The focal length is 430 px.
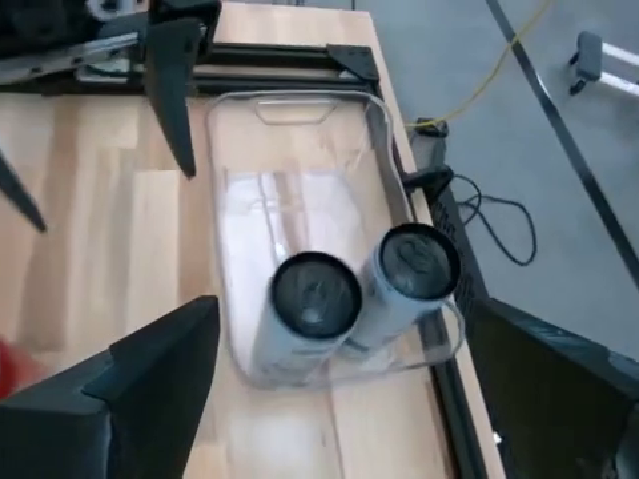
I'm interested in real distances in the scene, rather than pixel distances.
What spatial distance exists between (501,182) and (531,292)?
46.3 centimetres

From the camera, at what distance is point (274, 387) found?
36.8cm

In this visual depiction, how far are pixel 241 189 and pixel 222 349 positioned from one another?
172mm

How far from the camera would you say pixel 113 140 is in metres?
0.463

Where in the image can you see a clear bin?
(310, 228)

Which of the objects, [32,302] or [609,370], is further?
[32,302]

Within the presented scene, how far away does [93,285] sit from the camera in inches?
15.15

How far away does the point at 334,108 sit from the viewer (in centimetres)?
54.9

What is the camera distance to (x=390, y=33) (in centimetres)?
207.7

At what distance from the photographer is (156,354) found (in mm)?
71

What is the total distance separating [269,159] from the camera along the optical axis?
0.491m

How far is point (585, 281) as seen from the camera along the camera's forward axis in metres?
1.584

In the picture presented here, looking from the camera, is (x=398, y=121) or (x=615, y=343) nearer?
(x=398, y=121)

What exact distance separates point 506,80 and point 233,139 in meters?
1.976

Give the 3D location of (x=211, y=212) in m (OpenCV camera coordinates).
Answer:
(-0.112, -0.028, 0.444)

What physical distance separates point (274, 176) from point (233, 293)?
0.146m

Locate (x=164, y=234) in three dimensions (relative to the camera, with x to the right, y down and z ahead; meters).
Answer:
(-0.153, -0.005, 0.422)
